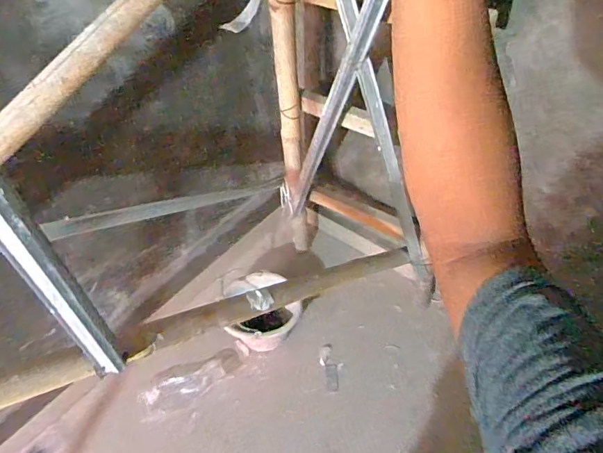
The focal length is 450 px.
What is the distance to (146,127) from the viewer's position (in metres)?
1.459

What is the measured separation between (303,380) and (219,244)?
0.611 meters

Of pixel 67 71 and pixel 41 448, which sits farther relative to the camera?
pixel 41 448

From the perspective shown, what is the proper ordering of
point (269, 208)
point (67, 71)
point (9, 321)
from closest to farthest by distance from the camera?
point (67, 71)
point (9, 321)
point (269, 208)

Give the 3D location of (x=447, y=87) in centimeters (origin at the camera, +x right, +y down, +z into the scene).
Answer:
(9.3, -8.8, 28.7)

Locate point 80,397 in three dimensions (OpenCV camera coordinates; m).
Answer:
(-0.756, 0.582, 1.547)

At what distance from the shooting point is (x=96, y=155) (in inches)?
53.74

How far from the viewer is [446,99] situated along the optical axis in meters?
0.292

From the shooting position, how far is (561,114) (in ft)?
3.409

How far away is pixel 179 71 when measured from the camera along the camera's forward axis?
1445mm

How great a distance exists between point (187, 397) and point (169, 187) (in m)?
0.761

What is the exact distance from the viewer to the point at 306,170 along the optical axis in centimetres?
159.4

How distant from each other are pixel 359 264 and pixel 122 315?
85.8 cm

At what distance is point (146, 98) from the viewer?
1.410m

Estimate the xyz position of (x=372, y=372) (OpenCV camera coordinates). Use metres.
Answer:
(0.258, 0.534, 1.656)

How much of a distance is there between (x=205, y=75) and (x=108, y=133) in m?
0.368

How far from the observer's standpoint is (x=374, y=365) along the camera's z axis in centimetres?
166.2

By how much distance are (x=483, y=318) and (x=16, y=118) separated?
0.756 meters

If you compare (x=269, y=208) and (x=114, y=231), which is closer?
(x=114, y=231)

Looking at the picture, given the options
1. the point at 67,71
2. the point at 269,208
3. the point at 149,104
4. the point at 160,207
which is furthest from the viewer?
the point at 269,208

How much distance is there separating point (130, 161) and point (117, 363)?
2.984 ft

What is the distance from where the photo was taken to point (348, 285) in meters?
1.702

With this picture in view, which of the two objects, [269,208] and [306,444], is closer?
[306,444]
